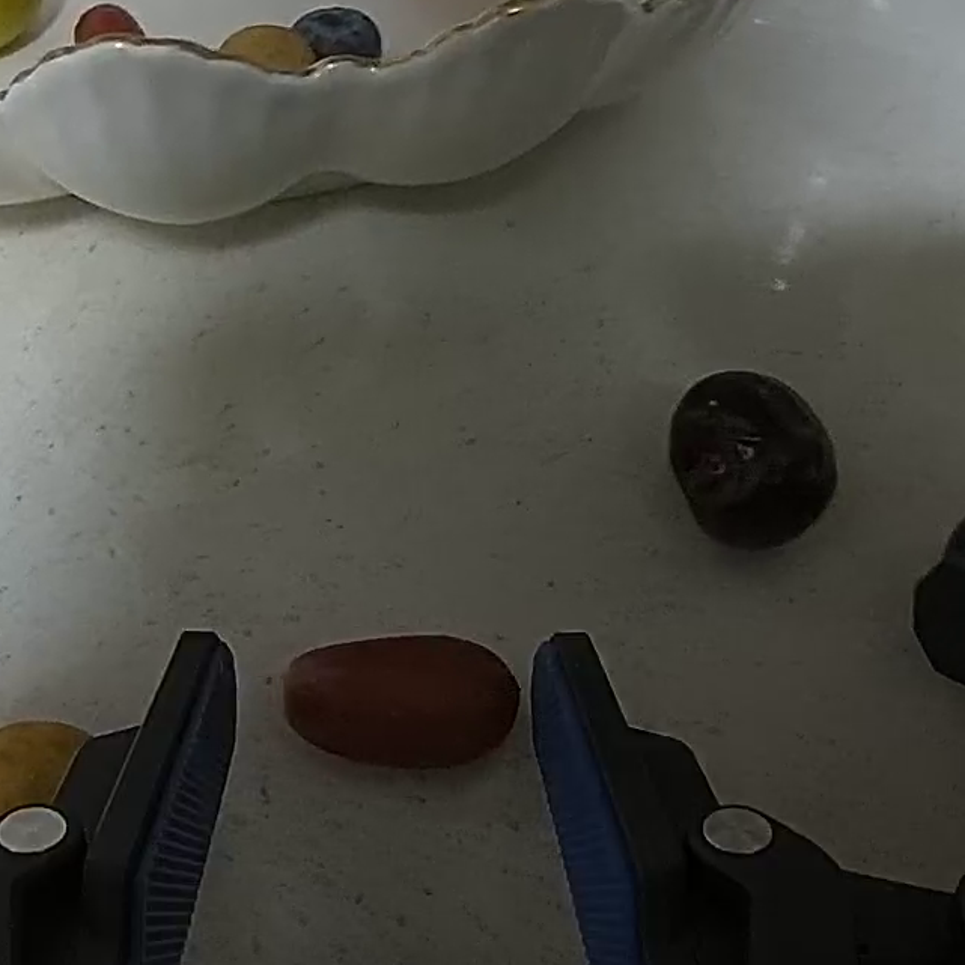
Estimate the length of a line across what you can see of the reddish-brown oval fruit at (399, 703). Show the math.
Real size ≈ 1.9 cm
Edges: (399, 636), (399, 770)
Size in the image = 770 − 636 = 134 px
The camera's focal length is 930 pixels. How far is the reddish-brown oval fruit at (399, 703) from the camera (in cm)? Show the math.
Distance = focal length × real size ÷ size in the image = 930 × 1.9 ÷ 134 = 13.2 cm
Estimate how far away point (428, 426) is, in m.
0.164
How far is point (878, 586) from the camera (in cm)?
14.2
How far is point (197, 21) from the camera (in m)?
0.239
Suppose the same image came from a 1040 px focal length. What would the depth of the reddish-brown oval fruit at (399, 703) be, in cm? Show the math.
Distance = focal length × real size ÷ size in the image = 1040 × 1.9 ÷ 134 = 14.7 cm
